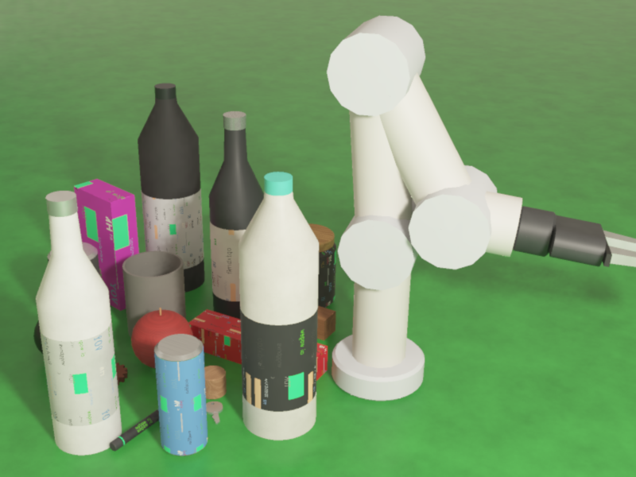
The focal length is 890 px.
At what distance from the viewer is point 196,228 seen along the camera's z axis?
1334 millimetres

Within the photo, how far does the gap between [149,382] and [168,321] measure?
0.268 feet

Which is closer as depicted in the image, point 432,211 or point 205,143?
point 432,211

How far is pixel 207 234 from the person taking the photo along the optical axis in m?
1.552

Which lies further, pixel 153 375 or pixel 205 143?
pixel 205 143

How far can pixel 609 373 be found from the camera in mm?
1176

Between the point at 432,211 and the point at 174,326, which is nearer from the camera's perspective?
the point at 432,211

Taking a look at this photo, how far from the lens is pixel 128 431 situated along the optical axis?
1031 millimetres

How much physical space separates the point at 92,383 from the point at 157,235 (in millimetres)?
380

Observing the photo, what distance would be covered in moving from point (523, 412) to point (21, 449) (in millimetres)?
597

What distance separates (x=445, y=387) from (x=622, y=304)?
1.221ft

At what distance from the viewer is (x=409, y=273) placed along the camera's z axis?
1.033 metres

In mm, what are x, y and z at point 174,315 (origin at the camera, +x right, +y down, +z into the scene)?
(-186, 100, 1157)

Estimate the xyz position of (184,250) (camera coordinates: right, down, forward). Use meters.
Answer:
(-0.200, 0.017, 1.330)

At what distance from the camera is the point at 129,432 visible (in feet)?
3.379

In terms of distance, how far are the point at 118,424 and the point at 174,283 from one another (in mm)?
234

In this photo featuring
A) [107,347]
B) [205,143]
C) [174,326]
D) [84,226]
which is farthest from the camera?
[205,143]

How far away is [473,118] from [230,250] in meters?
1.125

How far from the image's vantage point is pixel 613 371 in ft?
3.869

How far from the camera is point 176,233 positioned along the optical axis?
1.314 meters

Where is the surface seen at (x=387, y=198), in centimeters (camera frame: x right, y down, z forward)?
(8.0, -4.6, 102.1)

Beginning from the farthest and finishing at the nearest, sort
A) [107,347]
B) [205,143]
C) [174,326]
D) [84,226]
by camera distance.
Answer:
[205,143]
[84,226]
[174,326]
[107,347]

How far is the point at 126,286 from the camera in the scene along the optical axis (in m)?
1.204
